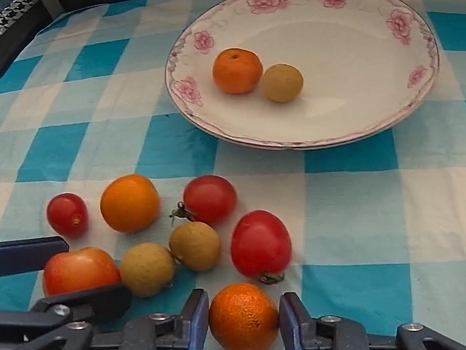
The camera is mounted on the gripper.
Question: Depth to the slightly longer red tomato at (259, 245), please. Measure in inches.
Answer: It's roughly 6.9 in from the lens.

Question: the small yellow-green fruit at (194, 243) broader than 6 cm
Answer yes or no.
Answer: No.

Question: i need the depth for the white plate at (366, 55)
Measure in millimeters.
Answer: I'd estimate 241 mm.

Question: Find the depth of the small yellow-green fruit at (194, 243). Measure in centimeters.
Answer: 18.6 cm.

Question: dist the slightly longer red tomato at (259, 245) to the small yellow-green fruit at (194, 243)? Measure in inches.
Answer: Around 1.3 in.

